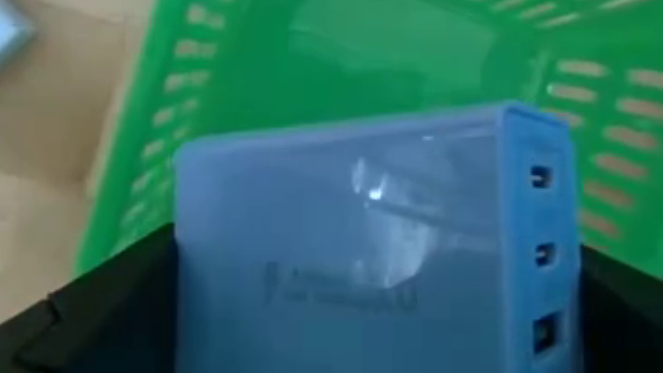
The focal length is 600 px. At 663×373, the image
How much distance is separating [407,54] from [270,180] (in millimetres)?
89

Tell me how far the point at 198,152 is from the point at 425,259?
0.131 ft

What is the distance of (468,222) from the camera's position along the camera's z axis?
0.072 m

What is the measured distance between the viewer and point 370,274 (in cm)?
7.8

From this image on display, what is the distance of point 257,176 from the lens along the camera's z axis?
8.7 centimetres

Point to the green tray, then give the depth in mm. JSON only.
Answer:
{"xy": [322, 23], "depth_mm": 157}

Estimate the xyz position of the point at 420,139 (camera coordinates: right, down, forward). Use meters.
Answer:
(0.011, -0.006, 0.075)

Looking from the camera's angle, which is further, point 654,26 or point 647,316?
point 654,26

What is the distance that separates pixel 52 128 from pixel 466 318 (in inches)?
5.01

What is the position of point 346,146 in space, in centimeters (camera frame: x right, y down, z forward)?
(0.2, -0.5, 8.1)

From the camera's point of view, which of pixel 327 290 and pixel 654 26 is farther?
pixel 654 26

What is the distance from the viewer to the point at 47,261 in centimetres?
16.5

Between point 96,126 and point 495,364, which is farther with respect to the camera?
point 96,126

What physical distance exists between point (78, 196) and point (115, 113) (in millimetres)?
25

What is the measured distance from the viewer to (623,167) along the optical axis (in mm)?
139

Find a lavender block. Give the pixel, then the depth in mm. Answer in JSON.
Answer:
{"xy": [359, 281], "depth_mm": 79}

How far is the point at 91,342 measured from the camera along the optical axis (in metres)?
0.065

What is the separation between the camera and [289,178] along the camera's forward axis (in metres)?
0.085

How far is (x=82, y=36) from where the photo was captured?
0.496 ft
